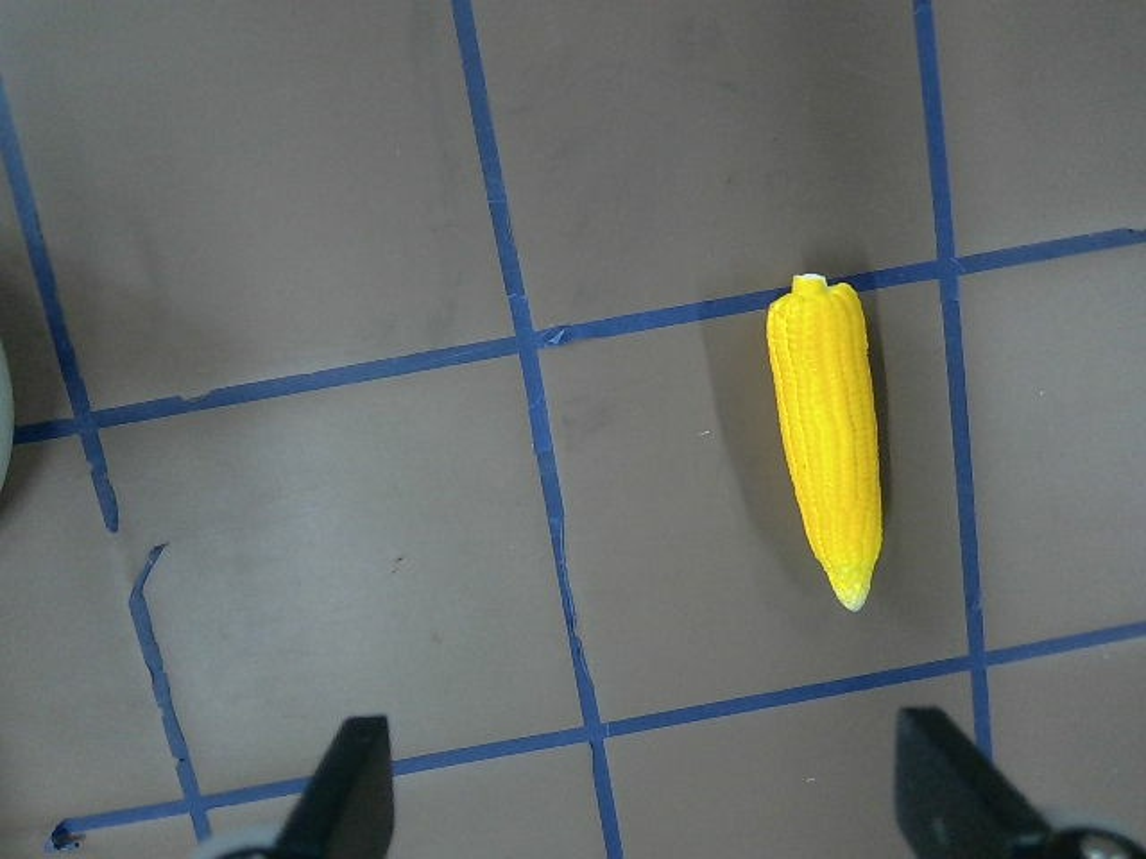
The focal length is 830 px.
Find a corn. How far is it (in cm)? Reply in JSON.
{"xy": [817, 339], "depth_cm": 42.3}
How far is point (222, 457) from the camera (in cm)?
46.7
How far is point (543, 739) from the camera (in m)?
0.512
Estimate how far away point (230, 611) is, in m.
0.485
